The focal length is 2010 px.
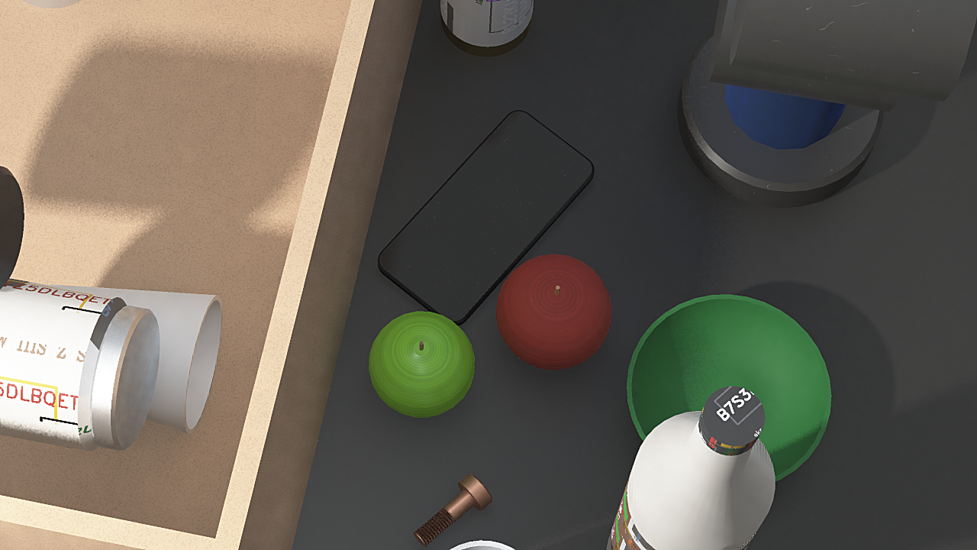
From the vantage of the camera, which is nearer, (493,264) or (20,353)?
(20,353)

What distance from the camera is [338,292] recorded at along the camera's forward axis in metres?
1.23

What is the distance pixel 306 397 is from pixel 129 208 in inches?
8.91

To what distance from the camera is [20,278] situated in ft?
4.26

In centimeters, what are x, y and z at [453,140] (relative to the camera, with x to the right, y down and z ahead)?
(-2.4, -9.0, 134.3)

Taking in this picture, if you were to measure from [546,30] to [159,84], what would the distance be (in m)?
0.26

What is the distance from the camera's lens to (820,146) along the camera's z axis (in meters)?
1.31

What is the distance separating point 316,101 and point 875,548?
0.47m

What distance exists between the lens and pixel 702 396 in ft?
4.20

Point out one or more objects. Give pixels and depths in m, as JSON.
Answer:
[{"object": "bowl", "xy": [733, 356], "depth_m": 1.288}, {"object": "bottle", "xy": [699, 480], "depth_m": 1.020}]

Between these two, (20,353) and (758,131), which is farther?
(758,131)

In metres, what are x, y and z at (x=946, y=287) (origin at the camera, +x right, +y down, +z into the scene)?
(0.299, 0.008, 1.313)

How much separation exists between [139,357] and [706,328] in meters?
0.36

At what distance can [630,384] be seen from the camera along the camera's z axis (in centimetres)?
124.7

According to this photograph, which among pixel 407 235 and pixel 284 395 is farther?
pixel 407 235

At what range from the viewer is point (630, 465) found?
49.82 inches

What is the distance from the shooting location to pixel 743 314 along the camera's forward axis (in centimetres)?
127.7

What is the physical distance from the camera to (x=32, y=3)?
1366 millimetres
